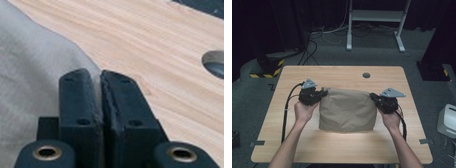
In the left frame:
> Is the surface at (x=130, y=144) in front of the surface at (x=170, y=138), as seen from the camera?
Yes
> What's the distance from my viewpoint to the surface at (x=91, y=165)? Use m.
Approximately 0.079 m
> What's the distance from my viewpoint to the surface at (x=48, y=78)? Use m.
Approximately 0.123 m
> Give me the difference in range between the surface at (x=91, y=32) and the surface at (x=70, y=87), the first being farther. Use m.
Approximately 0.292 m
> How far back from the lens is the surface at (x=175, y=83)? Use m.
Approximately 0.346 m
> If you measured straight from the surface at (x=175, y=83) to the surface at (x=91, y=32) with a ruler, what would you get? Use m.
Approximately 0.111 m
